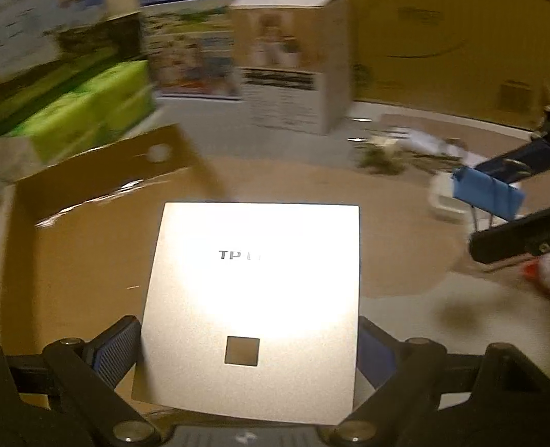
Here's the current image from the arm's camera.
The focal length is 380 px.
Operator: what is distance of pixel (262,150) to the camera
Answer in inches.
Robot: 19.6 inches from the camera.
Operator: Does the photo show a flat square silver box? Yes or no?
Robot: Yes
